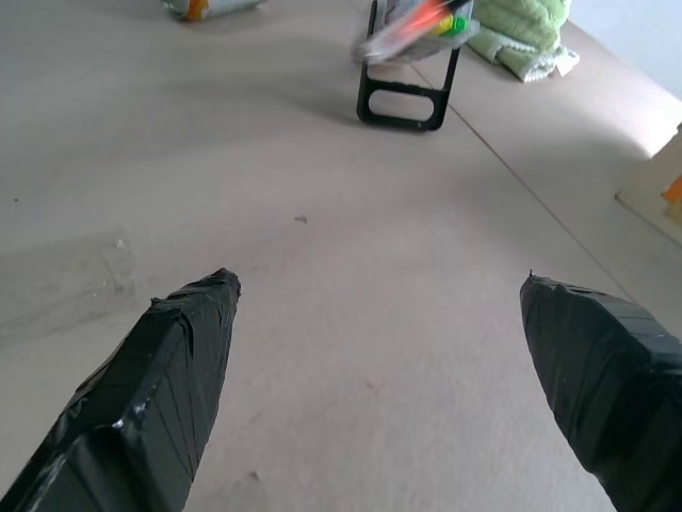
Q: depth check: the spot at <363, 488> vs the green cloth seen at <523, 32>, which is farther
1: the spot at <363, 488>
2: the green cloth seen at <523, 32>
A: 2
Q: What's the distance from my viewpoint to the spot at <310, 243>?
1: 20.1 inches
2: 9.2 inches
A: 2
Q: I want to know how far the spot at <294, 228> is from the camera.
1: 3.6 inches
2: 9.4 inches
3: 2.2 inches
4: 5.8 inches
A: 2
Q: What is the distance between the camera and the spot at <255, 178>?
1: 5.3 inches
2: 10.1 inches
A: 2
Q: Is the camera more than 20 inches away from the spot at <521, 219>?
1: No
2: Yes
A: 1
